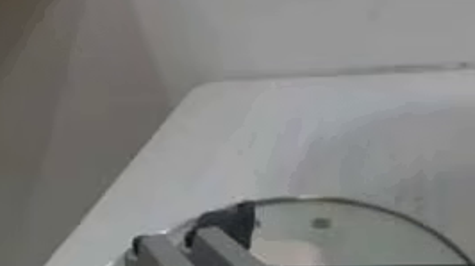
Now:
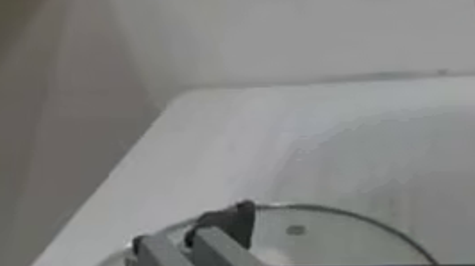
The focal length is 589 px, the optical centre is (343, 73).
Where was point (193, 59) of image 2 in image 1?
[211, 50]
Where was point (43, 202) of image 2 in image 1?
[59, 194]
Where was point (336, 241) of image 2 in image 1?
[361, 235]
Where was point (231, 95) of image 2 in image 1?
[249, 86]
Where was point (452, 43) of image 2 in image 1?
[474, 34]
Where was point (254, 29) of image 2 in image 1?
[272, 19]
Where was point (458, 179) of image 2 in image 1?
out of view
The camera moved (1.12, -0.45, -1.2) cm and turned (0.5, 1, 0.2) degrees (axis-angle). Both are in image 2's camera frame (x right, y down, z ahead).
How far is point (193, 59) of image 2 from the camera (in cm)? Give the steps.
In image 1: (211, 50)
Lens distortion: small
Corrected for the turn = (211, 50) rotated by (-0.5, -1, -0.2) degrees = (200, 56)
Parallax in x = 200 - 193 = 7 px, too small to triangulate
Depth ~ 73.8 cm
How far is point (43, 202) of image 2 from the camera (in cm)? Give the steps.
In image 1: (59, 194)
Lens distortion: small
Corrected for the turn = (59, 194) rotated by (-0.5, -1, -0.2) degrees = (46, 201)
Parallax in x = 46 - 43 = 3 px, too small to triangulate
Depth ~ 84.5 cm
